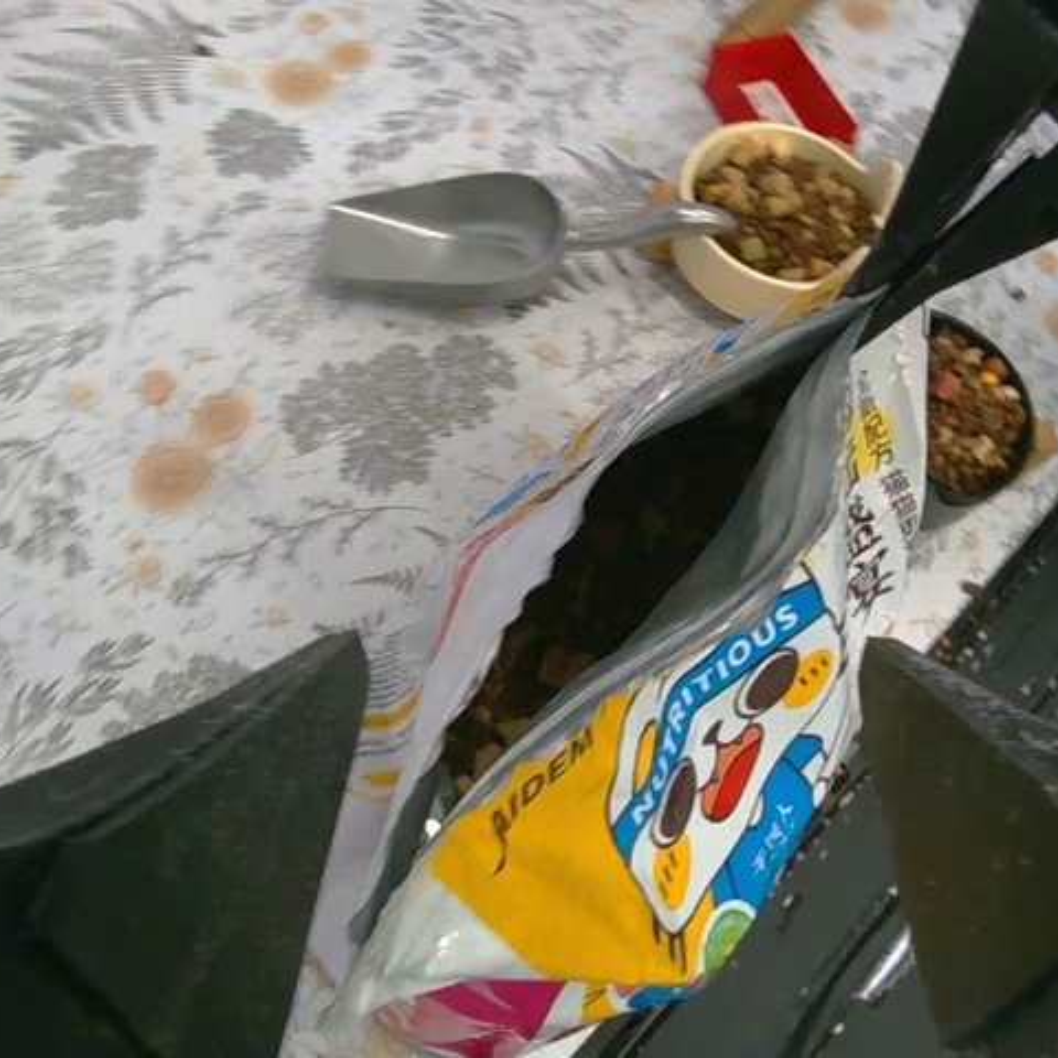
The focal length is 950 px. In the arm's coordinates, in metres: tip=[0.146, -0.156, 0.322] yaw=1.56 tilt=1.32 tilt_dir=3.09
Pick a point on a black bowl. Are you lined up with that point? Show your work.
Black bowl: at (1028, 435)
Spot straight below the gripper: (546, 776)
Offset right in the image ≈ 0.273 m
Offset up in the image ≈ 0.228 m
Image right, in the arm's axes = (cos(yaw), sin(yaw)) = (cos(1.56), sin(1.56)) = (0.011, 1.000)
Image up, in the arm's axes = (-sin(yaw), cos(yaw)) = (-1.000, 0.011)
Move = offset right · image right + offset up · image up = 0.273 · (0.011, 1.000) + 0.228 · (-1.000, 0.011) = (-0.225, 0.276) m
Target = tip + move = (0.146, -0.156) + (-0.225, 0.276) = (-0.079, 0.120) m
Distance to move = √((-0.225)² + 0.276²) = 0.356 m
Lined up (within 0.02 m)? 0.356 ≥ 0.02, so no
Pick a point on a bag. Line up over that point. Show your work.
Bag: at (580, 893)
Spot straight below the gripper: (546, 776)
Offset right in the image ≈ 0.014 m
Offset up in the image ≈ -0.024 m
Image right, in the arm's axes = (cos(yaw), sin(yaw)) = (cos(1.56), sin(1.56)) = (0.011, 1.000)
Image up, in the arm's axes = (-sin(yaw), cos(yaw)) = (-1.000, 0.011)
Move = offset right · image right + offset up · image up = 0.014 · (0.011, 1.000) + (-0.024) · (-1.000, 0.011) = (0.024, 0.014) m
Target = tip + move = (0.146, -0.156) + (0.024, 0.014) = (0.170, -0.142) m
Distance to move = √(0.024² + 0.014²) = 0.028 m
Already lined up (within 0.02 m)? 0.028 ≥ 0.02, so no
